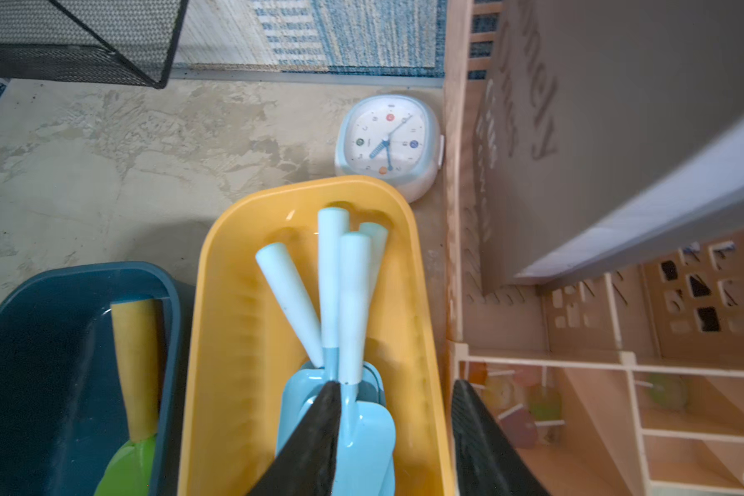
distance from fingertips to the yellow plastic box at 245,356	18.4 centimetres
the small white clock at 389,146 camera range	26.5 centimetres
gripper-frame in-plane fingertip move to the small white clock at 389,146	left by 0.7 centimetres and up by 4.6 centimetres
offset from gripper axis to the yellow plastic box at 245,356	left by 12.3 centimetres and down by 9.1 centimetres
